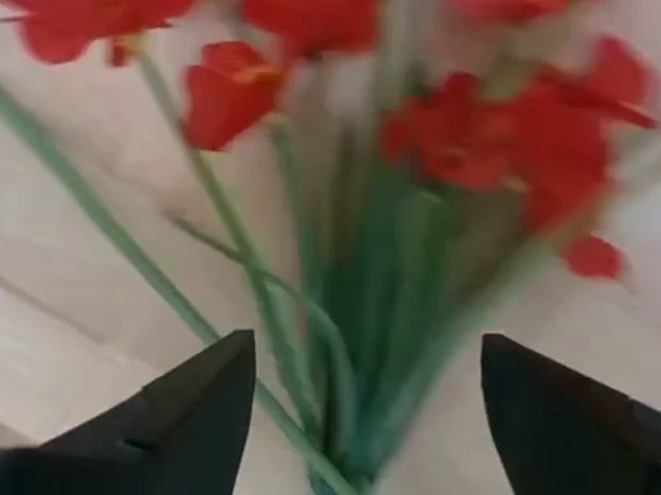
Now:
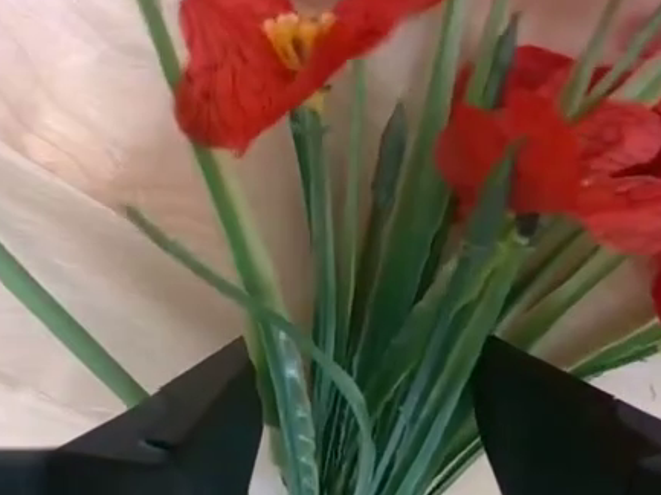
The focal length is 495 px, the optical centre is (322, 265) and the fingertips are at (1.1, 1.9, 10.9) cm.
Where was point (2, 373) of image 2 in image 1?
[91, 330]
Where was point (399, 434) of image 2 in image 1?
[369, 350]
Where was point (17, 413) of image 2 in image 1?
[103, 364]
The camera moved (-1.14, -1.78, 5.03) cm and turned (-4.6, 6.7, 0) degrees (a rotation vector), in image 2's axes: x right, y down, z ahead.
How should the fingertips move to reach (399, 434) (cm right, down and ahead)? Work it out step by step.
Match in image 1: (369, 350)
Lens distortion: small
Without the rotation = (369, 350) rotated by (4.6, -6.7, 0) degrees = (311, 309)
Parallax in y = 309 - 434 = -125 px
Pixels from centre = 309 - 265 = 44 px
Depth = (focal length * move down - pixels from centre * move ahead) / parallax = (495 * (-1.78) - 44 * 5.03) / (-125) = (-881.1 - 221.32) / (-125) = -1102.42 / (-125) = 8.8 cm
Right of the camera = (x - centre x) * depth / focal length = (399 - 322) * 8.8 / 495 = 1.4 cm
Down from the camera = (y - centre y) * depth / focal length = (434 - 265) * 8.8 / 495 = 3.0 cm
Offset = (right, down, depth) - fingertips = (1.4, 3.0, 8.8) - (1.1, 1.9, 10.9) = (0.3, 1.1, -2.1) cm
If I closed now, would that point be between the fingertips? yes
